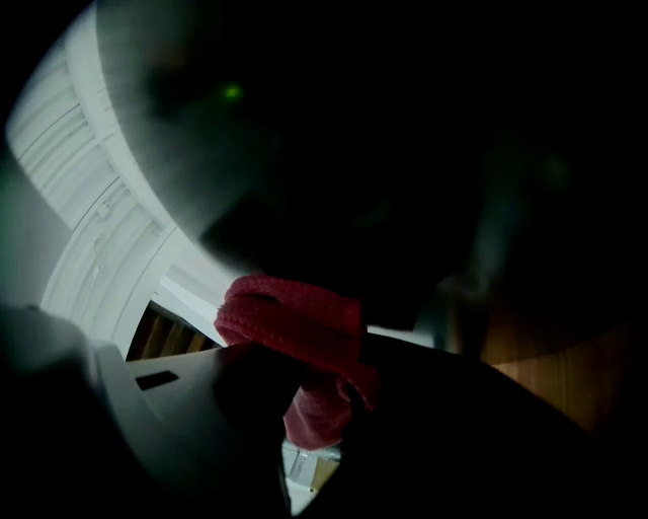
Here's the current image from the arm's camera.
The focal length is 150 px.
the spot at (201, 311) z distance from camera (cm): 95.0
